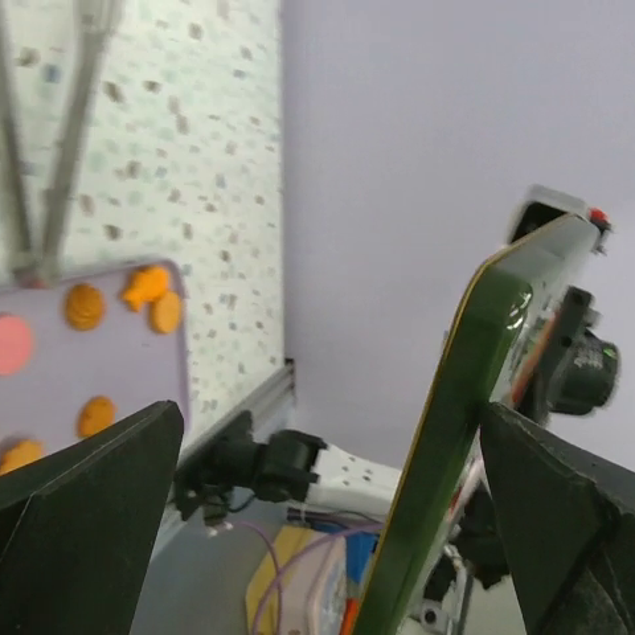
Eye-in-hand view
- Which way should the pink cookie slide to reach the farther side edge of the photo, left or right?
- right
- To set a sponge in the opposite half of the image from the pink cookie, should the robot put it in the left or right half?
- right
